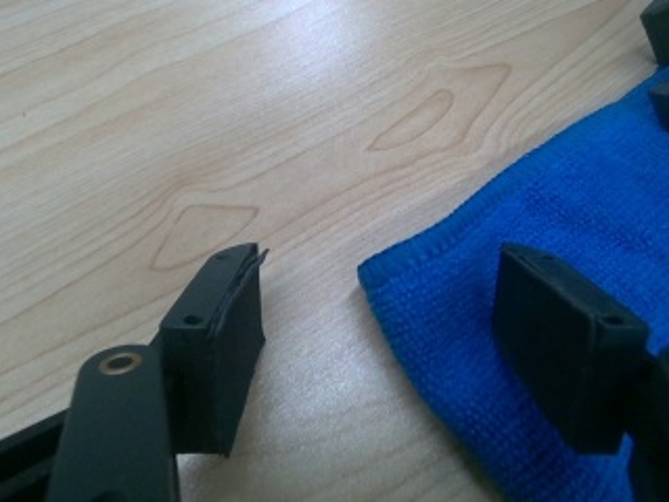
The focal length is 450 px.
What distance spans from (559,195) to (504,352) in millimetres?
42

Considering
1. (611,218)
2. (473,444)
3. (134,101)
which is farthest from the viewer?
(134,101)

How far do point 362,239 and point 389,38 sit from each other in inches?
3.16

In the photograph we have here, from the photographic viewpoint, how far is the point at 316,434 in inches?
3.87

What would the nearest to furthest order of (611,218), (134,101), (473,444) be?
(473,444) → (611,218) → (134,101)

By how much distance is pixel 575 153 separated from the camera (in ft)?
0.37

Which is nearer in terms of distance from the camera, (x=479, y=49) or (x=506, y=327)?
(x=506, y=327)

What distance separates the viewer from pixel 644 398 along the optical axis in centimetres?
6.4

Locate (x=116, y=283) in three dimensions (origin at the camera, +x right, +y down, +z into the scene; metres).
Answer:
(-0.054, 0.008, 0.112)

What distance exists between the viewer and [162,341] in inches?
2.60

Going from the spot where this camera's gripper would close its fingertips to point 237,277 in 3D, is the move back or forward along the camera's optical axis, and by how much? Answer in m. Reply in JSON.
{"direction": "back", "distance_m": 0.031}

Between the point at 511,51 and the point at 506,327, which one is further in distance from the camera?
the point at 511,51

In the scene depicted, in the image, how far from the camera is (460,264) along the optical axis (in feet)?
0.32

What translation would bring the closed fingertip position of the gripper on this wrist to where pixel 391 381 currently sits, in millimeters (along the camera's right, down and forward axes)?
(4, 23, -11)

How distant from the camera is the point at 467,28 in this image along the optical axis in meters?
0.16

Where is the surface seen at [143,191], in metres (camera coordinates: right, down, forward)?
(-0.053, -0.016, 0.124)

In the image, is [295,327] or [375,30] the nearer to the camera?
[295,327]

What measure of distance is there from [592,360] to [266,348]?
67 millimetres

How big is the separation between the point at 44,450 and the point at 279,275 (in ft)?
0.21

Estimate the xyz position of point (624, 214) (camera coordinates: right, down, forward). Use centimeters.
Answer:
(6.6, -0.8, 10.4)

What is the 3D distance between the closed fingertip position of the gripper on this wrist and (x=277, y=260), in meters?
0.03

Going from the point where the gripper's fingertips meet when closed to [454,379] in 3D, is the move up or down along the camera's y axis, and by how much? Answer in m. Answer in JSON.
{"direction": "down", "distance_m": 0.018}

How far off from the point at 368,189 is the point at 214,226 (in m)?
0.04

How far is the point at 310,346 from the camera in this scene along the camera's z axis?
0.11m

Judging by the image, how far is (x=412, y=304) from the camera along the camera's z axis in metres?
0.09

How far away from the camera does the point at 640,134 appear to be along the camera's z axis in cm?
11.9

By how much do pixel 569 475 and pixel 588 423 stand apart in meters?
0.02
